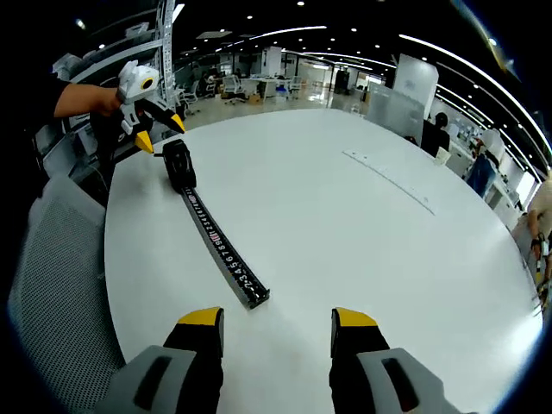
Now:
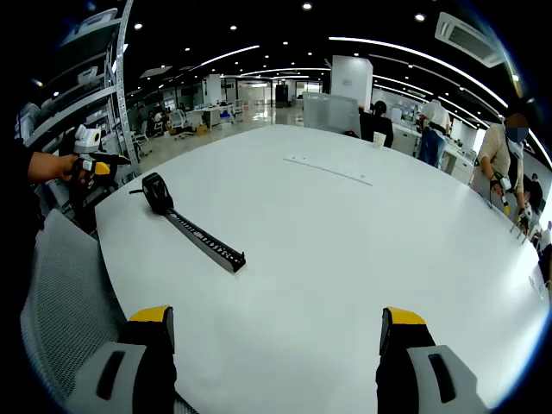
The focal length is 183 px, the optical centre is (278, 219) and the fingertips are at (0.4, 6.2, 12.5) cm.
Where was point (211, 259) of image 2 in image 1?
[223, 275]
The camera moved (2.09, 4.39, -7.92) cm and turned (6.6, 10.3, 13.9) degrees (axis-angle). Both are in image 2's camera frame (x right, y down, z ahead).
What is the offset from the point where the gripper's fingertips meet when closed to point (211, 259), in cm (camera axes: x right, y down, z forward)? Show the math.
Match in image 1: (223, 275)
Lens distortion: small
Corrected for the turn = (223, 275) rotated by (-6.6, -10.3, -13.9) degrees = (201, 321)
Shift in y = 321 − 259 = 62 px
Pixels from centre = 321 − 219 = 102 px
Depth = (focal length × move down − pixels from centre × move ahead) ÷ shift = (183 × 4.39 − 102 × (-7.92)) ÷ 62 = (803.37 − (-807.84)) ÷ 62 = 1611.21 ÷ 62 = 26.0 cm
Right of the camera ≈ -10.2 cm
Down from the camera ≈ 6.0 cm
Offset = (right, down, depth) − fingertips = (-10.2, 6.0, 26.0) − (0.4, 6.2, 12.5) = (-10.6, -0.2, 13.5) cm
Between the fingers? no
